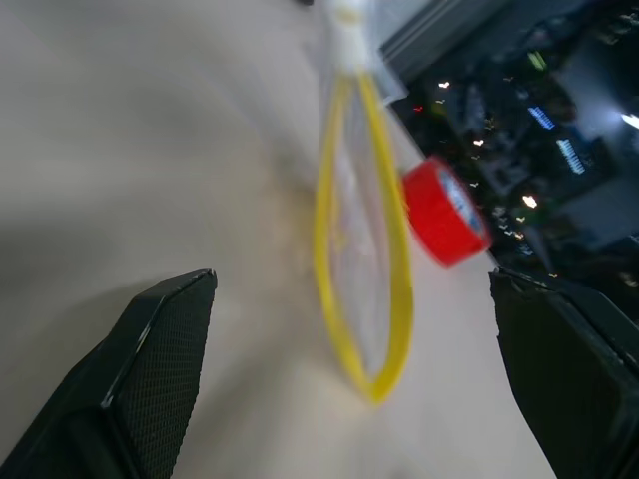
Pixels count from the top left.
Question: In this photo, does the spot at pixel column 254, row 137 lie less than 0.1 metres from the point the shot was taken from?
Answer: no

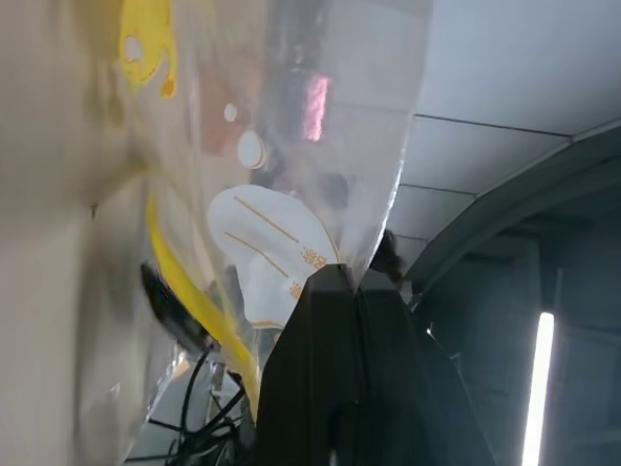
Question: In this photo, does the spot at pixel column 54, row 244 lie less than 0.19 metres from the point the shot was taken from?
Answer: yes

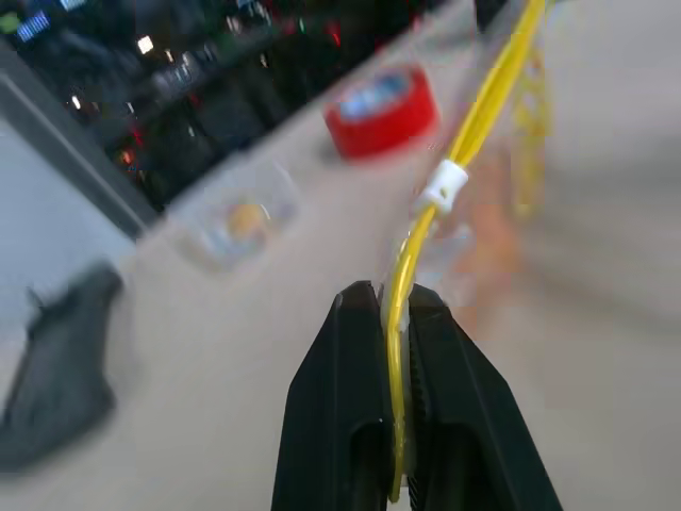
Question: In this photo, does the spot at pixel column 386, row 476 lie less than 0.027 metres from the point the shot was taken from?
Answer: no

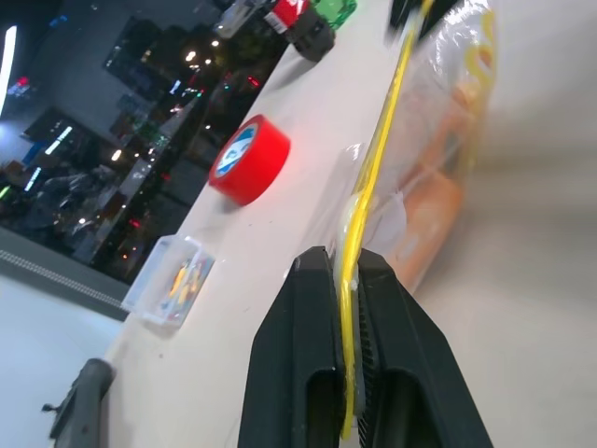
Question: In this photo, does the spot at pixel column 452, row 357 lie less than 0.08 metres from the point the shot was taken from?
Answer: yes

